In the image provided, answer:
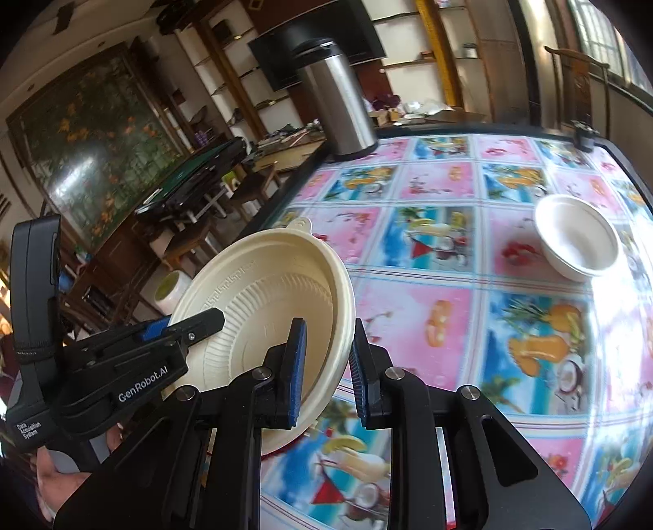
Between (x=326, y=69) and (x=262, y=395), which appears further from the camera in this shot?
(x=326, y=69)

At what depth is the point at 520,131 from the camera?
1.312ft

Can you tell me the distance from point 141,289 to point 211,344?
287.8 centimetres

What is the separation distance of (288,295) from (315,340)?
0.042m

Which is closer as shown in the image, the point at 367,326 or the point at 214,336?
the point at 214,336

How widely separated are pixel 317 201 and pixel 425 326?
322 mm

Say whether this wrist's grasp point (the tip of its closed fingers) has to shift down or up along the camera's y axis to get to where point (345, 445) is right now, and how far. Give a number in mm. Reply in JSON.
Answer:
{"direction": "down", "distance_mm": 123}

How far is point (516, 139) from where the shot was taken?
390 mm

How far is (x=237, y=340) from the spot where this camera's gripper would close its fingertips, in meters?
0.085

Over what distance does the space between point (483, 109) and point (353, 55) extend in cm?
122.6

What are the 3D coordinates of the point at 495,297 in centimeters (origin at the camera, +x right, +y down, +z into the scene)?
(17.9, 3.2, 21.7)

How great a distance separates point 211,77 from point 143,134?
1.088m

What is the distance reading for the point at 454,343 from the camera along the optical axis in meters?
0.208

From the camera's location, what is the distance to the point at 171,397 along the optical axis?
6.3cm

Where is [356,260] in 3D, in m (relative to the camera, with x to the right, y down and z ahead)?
(0.043, -0.008, 0.332)

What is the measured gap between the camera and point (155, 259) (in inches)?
97.18

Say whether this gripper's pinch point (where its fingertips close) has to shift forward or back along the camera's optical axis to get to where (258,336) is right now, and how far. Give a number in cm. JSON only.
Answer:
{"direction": "forward", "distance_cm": 4.6}

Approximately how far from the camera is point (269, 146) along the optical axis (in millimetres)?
2541

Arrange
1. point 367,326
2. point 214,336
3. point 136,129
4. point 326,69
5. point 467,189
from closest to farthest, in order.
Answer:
point 214,336 → point 367,326 → point 467,189 → point 326,69 → point 136,129

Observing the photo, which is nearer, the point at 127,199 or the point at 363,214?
the point at 363,214

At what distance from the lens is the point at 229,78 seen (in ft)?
7.003

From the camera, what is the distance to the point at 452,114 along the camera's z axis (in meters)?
1.270

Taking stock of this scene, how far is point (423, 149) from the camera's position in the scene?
0.479 metres

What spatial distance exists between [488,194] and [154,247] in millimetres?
2607

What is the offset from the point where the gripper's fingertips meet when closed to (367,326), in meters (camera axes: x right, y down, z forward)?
(0.045, 0.027, 0.132)

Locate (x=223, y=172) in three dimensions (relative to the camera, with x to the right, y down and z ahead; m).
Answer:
(-0.769, -0.728, 1.739)

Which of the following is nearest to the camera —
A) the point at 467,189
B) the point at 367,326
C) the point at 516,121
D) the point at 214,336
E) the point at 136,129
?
the point at 214,336
